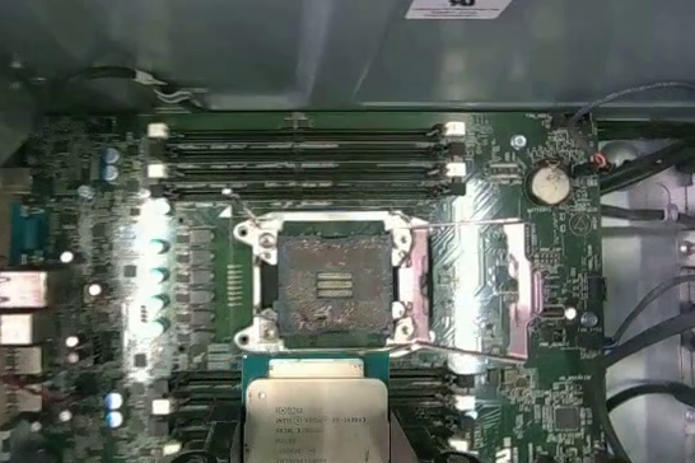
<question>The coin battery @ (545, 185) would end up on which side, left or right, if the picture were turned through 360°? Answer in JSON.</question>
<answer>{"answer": "right"}</answer>
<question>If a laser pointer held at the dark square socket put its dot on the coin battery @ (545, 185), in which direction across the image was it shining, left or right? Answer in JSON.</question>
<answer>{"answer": "right"}</answer>
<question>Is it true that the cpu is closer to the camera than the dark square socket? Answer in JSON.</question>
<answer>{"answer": "yes"}</answer>
